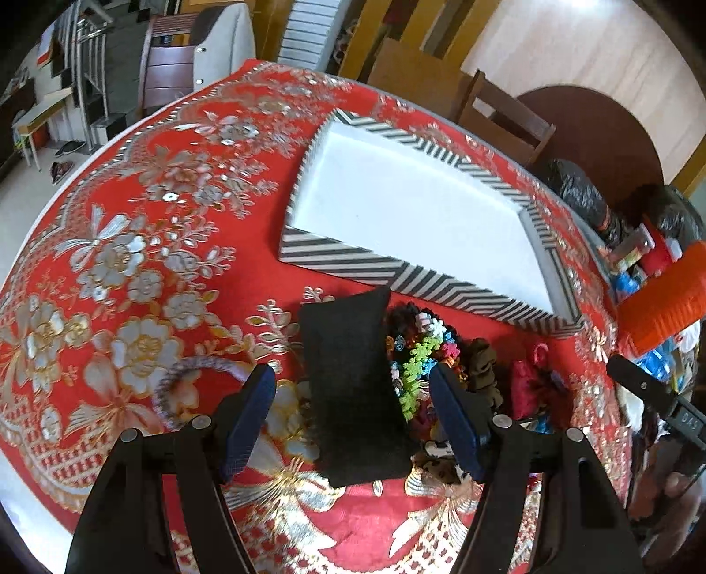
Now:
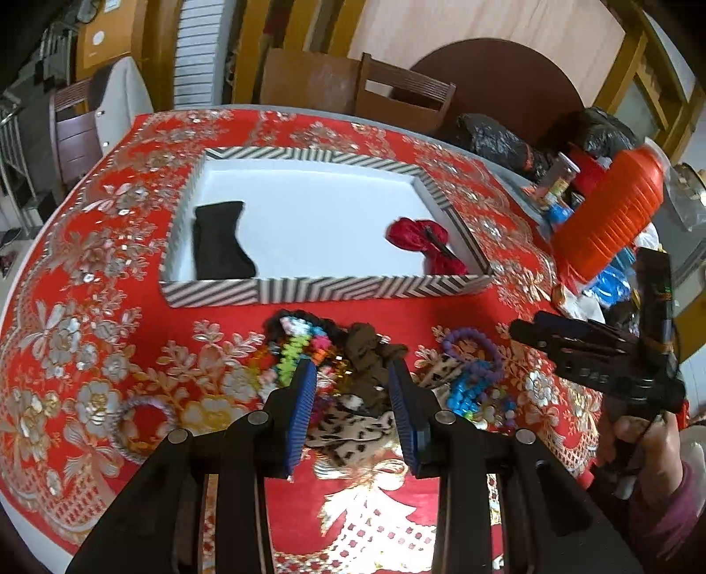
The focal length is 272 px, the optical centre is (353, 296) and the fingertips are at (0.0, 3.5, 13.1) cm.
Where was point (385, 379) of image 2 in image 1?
[499, 401]
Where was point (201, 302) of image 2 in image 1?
[322, 266]
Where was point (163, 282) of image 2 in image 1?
[290, 228]
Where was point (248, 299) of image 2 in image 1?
[378, 279]
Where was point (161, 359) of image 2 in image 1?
[252, 318]
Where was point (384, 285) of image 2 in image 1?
[507, 307]
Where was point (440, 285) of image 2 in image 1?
[545, 321]
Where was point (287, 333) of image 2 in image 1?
[421, 330]
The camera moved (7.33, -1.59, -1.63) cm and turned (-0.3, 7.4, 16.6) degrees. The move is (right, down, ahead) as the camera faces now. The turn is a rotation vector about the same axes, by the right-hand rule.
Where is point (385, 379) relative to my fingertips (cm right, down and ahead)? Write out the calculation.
In image 1: (499, 401)
Lens distortion: too large to triangulate
Depth by eye ≈ 18.9 cm
Right of the camera ≈ 2.3 cm
Down from the camera ≈ 5.9 cm
Offset = (right, down, depth) − fingertips = (2.3, 5.9, 18.9) − (0.0, 3.5, 13.1) = (2.3, 2.4, 5.8) cm
Between the fingers? no
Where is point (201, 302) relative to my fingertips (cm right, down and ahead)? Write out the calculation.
In image 1: (322, 266)
Lens distortion: too large to triangulate
Depth by eye ≈ 19.5 cm
Right of the camera ≈ -12.2 cm
Down from the camera ≈ 0.5 cm
Offset = (right, down, depth) − fingertips = (-12.2, 0.5, 19.5) − (0.0, 3.5, 13.1) = (-12.2, -3.0, 6.4) cm
Between the fingers? no
